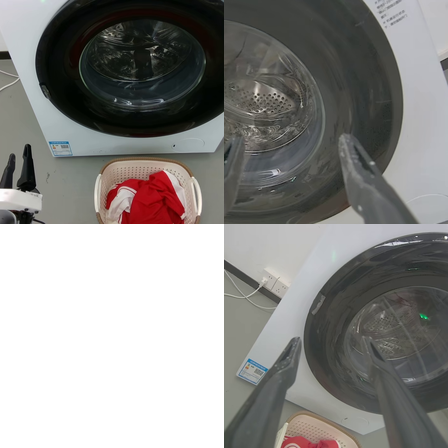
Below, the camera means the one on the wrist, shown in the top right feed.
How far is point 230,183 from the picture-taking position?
8.5 cm

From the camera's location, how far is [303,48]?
303mm

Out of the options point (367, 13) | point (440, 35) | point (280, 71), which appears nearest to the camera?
point (367, 13)

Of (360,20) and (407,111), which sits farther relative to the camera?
(407,111)

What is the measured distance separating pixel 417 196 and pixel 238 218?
363 mm

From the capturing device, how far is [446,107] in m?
0.405

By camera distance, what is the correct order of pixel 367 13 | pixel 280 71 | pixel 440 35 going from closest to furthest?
pixel 367 13, pixel 280 71, pixel 440 35

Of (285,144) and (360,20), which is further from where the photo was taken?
(285,144)

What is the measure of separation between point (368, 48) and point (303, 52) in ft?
0.258

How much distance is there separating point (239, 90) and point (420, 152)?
0.333 metres

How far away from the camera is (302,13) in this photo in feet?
0.894

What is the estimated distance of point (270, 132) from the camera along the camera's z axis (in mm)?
447

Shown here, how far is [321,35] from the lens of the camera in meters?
0.288

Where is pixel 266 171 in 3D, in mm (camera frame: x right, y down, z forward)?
(-135, 116, 449)

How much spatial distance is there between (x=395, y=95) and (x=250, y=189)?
1.036 ft

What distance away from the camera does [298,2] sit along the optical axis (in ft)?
0.870

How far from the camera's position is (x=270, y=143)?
1.493 feet

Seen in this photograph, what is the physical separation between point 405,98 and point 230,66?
27.3 centimetres

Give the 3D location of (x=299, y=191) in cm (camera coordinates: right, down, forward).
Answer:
(-6.6, 14.5, 43.0)

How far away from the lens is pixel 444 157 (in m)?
0.465

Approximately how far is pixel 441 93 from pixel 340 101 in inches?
6.01

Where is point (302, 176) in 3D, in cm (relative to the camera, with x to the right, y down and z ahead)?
(-6.0, 11.7, 42.7)

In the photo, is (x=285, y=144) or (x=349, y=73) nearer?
(x=349, y=73)
